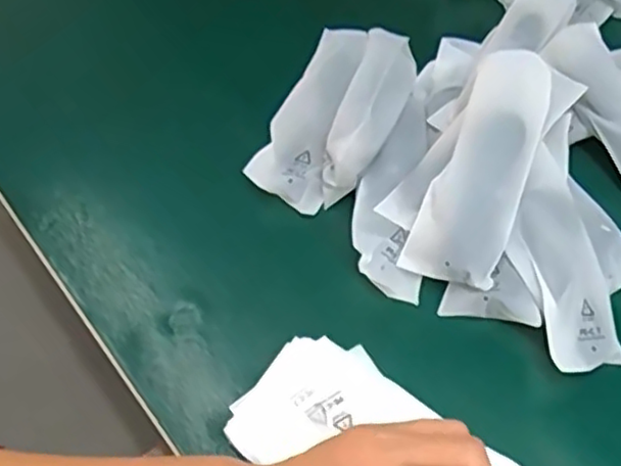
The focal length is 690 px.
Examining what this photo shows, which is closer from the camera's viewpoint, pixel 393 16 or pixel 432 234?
pixel 432 234

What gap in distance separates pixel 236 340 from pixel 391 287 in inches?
4.11

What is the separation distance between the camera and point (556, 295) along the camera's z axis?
1.316 feet

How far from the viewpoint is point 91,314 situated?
44.6 centimetres

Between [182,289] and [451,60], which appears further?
[451,60]

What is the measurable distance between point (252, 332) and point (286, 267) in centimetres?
5.0

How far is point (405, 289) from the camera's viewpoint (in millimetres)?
441

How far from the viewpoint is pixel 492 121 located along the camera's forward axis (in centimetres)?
43.2

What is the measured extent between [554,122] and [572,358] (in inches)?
6.19

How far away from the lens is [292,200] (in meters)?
0.480

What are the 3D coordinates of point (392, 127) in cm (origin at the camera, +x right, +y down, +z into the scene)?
(5.9, -7.5, 49.0)

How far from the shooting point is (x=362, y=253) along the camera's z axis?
16.61 inches

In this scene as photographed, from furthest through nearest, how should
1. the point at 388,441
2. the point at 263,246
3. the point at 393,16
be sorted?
the point at 393,16
the point at 263,246
the point at 388,441

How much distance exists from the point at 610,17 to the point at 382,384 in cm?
37.9

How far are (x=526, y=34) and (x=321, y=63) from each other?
15.2 cm

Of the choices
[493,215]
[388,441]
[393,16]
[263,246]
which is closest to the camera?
[388,441]

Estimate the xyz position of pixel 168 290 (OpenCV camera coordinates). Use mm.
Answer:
(-93, 38, 458)

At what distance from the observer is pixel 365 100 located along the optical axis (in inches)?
19.24

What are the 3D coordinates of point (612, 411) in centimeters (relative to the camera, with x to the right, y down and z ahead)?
(18.3, 10.8, 39.9)

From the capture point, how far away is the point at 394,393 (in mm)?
392

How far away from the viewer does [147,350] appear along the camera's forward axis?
0.434 metres
